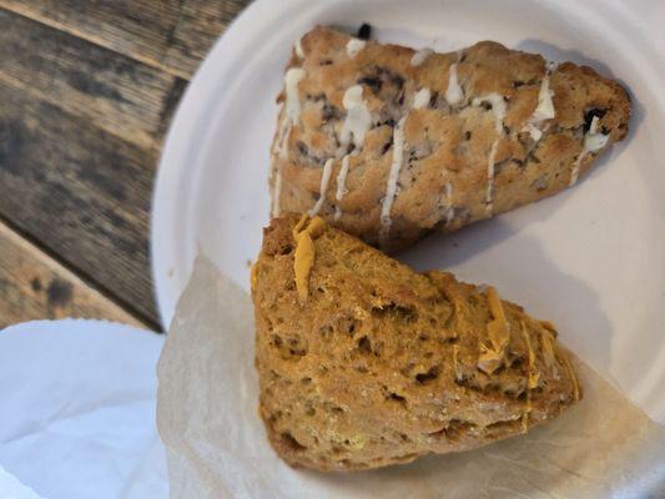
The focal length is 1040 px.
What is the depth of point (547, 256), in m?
0.340
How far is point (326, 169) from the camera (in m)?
0.342
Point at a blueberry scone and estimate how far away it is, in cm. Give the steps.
Position in the image: (431, 132)
Opposite edges: (273, 145), (628, 120)
Size in pixels = sqrt((628 - 273)^2 + (145 - 120)^2) = 356 px
Actual size: about 11.5 cm
Distance = focal length * actual size / size in pixels = 1040 * 11.5 / 356 = 33.6 cm
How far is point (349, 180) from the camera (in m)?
0.342
